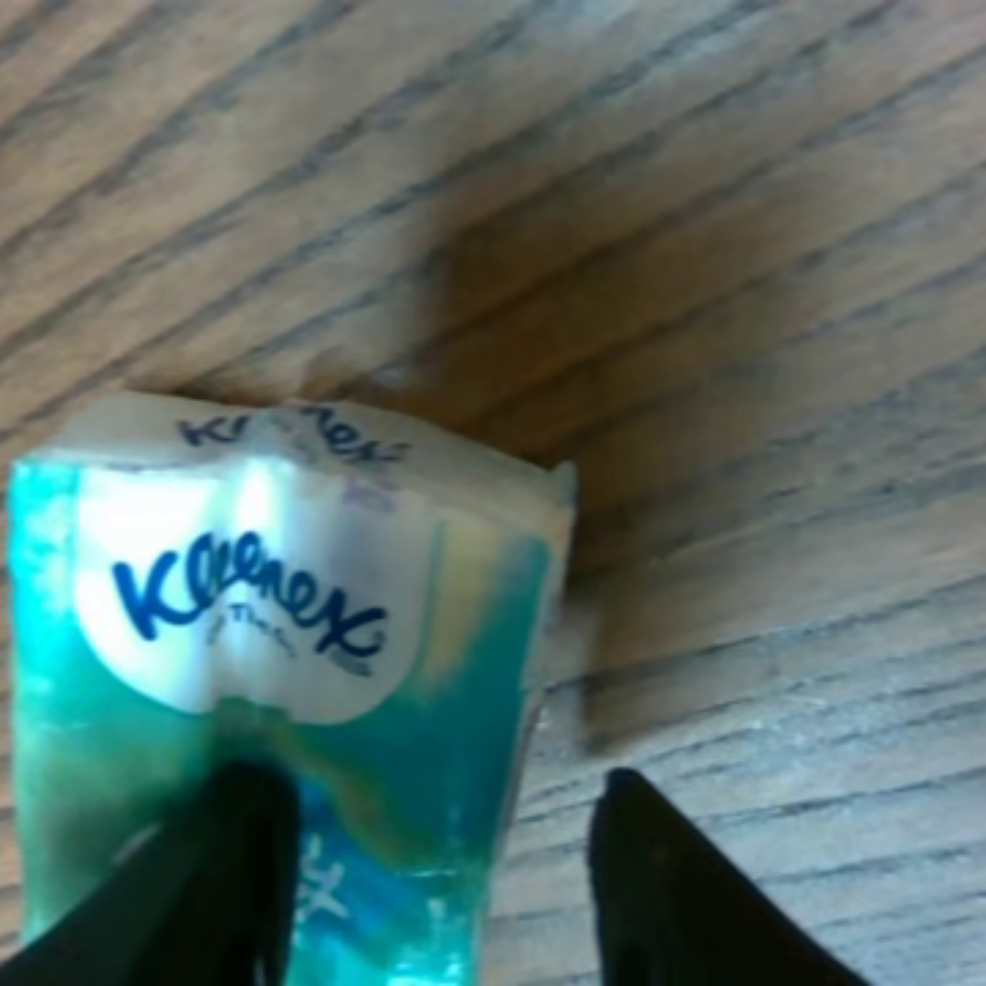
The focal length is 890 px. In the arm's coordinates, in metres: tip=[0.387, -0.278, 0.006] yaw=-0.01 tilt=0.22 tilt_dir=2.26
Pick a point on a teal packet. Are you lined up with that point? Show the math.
Teal packet: at (286, 562)
Where the gripper would land: (423, 810)
Gap right in the picture ≈ -0.011 m
Gap up in the picture ≈ 0.031 m
Picture right, in the arm's axes = (cos(yaw), sin(yaw)) = (cos(-0.01), sin(-0.01)) = (1.000, -0.010)
Picture up, in the arm's axes = (-sin(yaw), cos(yaw)) = (0.010, 1.000)
Move = gap right × picture right + gap up × picture up = -0.011 × (1.000, -0.010) + 0.031 × (0.010, 1.000) = (-0.011, 0.031) m
Target = tip + move = (0.387, -0.278) + (-0.011, 0.031) = (0.376, -0.247) m
Length of the move = √((-0.011)² + 0.031²) = 0.033 m
Lined up (within 0.02 m)? 0.033 ≥ 0.02, so no
